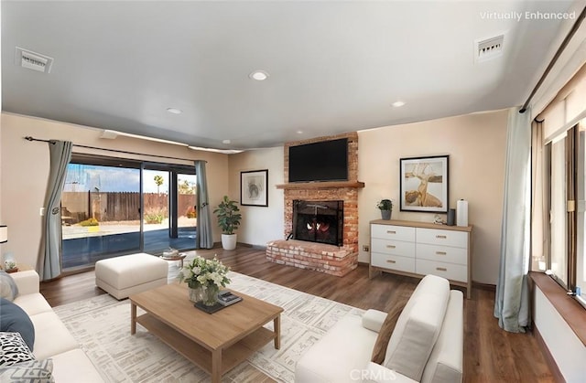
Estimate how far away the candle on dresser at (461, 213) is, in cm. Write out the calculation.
Edges: (462, 199), (462, 226)
Physical size ≈ 38.2 cm
Size in pixels = 226 - 199 = 27 px
Focal length ≈ 250 px
Distance from the camera = focal length × physical size / size in pixels = 250 × 38.2 / 27 = 353.7 cm
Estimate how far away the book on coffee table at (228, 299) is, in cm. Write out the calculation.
Edges: (218, 298), (242, 298)
Physical size ≈ 22.8 cm
Size in pixels = 242 - 218 = 24 px
Distance from the camera = focal length × physical size / size in pixels = 250 × 22.8 / 24 = 237.5 cm
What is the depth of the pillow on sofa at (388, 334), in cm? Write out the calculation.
Edges: (401, 298), (375, 363)
Physical size ≈ 40.7 cm
Size in pixels = √((401 - 375)² + (363 - 298)²) = 70 px
Distance from the camera = focal length × physical size / size in pixels = 250 × 40.7 / 70 = 145.4 cm
